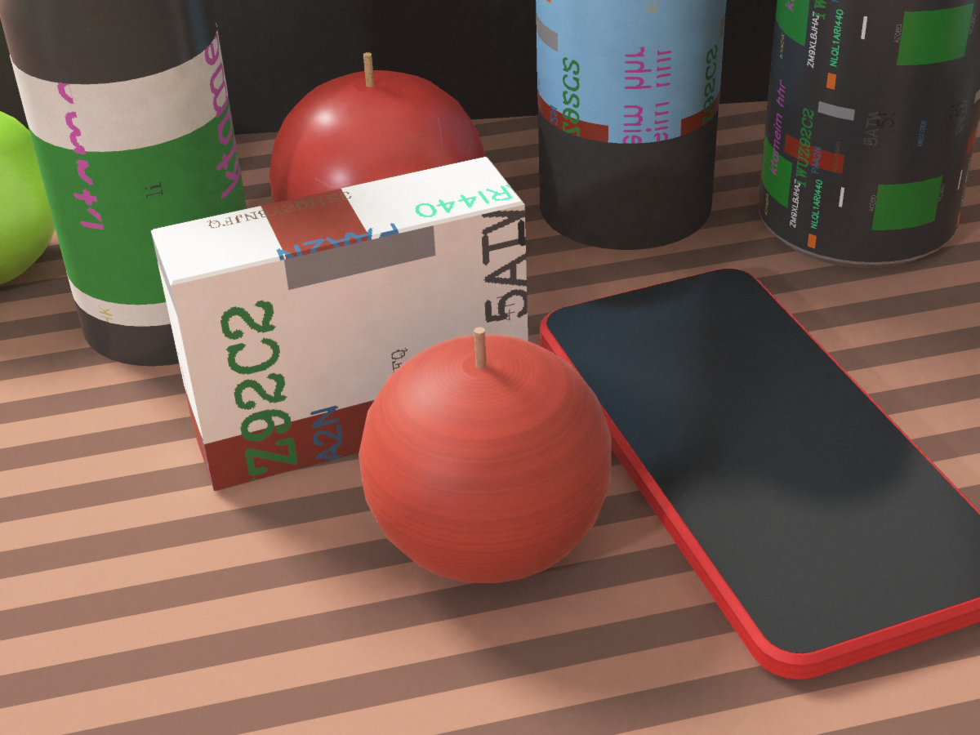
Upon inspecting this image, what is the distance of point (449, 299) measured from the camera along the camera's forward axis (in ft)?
1.22

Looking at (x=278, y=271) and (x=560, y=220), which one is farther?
(x=560, y=220)

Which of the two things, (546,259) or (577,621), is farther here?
(546,259)

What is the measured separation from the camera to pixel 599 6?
16.56 inches

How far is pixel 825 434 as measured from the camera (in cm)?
37.9

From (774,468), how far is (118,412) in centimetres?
18.8

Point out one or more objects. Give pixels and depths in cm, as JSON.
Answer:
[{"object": "phone", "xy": [775, 472], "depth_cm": 36.8}]

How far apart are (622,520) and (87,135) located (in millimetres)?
177

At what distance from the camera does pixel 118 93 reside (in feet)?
1.23

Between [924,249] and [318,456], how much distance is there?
207 millimetres

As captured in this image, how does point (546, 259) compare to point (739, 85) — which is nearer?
point (546, 259)

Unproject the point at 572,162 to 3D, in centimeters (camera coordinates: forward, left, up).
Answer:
(45.8, -2.7, 6.7)

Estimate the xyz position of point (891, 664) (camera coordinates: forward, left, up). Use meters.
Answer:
(0.326, -0.093, -0.069)

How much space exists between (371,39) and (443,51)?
27 mm

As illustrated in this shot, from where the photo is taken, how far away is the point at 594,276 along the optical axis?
0.46m

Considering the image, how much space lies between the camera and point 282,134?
0.44 meters

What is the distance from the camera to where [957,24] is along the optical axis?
40.4 centimetres

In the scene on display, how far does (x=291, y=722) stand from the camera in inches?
12.57
